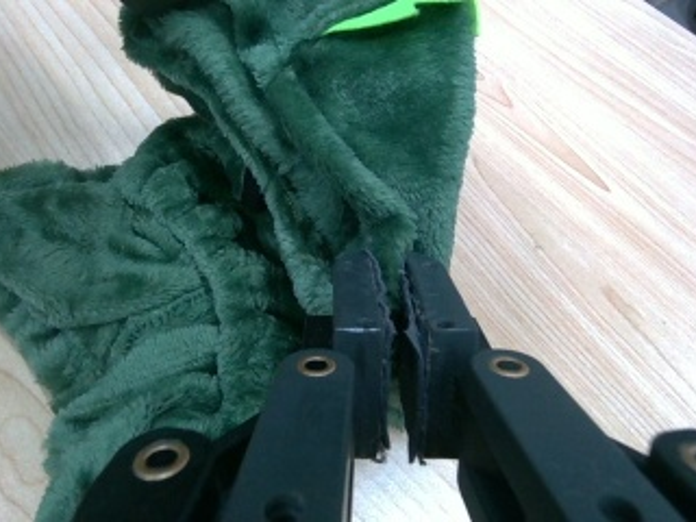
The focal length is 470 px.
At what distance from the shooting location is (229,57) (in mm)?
116

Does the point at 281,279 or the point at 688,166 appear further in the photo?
the point at 688,166

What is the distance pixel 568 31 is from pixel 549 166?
0.13 metres

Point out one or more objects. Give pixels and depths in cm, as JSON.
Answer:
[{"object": "bench", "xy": [592, 218], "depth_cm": 24.0}, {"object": "plush", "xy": [101, 283], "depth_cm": 15.7}]

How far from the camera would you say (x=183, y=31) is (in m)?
0.12

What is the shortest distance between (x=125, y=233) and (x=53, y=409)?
0.201 ft

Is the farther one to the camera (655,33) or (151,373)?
(655,33)

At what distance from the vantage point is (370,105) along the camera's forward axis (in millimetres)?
101

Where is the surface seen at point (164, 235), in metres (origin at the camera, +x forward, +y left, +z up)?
(0.167, 0.065, 0.009)

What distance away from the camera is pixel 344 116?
0.10 meters

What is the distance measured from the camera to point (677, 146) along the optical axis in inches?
10.95

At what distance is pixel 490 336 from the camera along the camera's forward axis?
198 millimetres

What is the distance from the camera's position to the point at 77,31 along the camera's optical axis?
253 millimetres

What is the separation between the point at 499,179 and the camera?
0.24m

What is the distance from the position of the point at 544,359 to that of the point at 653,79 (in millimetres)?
228

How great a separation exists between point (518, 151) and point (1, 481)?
0.26 meters

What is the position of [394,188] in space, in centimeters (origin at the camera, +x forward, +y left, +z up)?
(9.4, -0.9, 1.4)

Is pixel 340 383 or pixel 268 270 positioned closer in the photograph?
pixel 340 383
